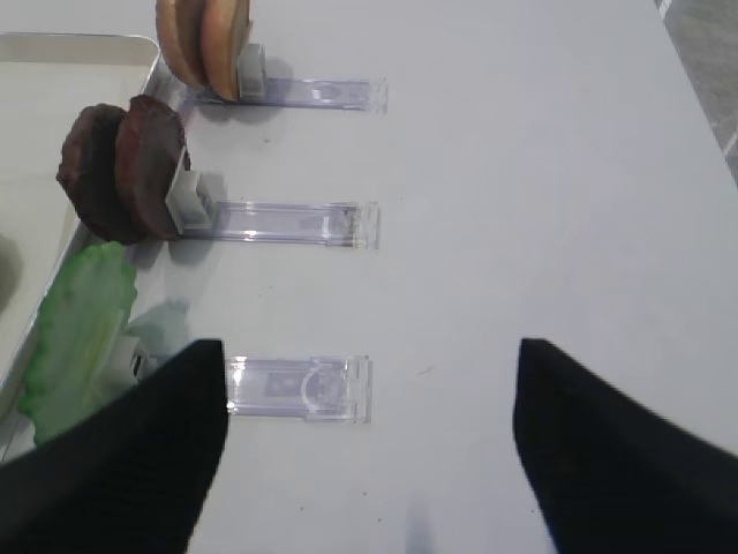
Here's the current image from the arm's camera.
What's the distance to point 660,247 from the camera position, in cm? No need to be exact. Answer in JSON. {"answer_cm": 40}
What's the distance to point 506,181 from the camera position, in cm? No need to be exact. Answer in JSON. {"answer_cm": 44}
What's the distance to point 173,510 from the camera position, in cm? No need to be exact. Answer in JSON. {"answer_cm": 9}
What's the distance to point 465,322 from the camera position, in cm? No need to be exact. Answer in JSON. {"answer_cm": 36}
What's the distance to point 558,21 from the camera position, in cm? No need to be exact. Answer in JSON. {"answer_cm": 57}
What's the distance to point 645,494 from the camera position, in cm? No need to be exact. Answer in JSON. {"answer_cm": 7}
